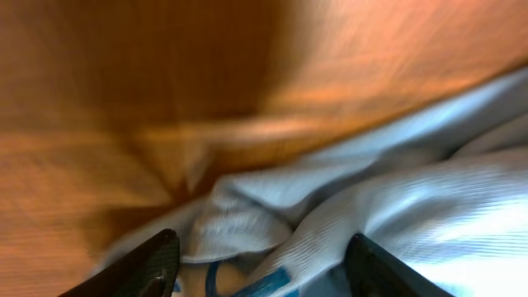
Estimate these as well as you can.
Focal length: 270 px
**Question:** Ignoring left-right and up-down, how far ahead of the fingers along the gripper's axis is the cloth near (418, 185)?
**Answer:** 0.5 cm.

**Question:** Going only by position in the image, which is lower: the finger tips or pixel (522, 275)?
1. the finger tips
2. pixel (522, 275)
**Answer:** 2

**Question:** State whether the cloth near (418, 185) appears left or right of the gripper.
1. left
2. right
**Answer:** 2

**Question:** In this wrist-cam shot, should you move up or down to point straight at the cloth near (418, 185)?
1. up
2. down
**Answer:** 1

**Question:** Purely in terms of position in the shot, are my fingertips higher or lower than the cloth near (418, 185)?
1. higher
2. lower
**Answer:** 2

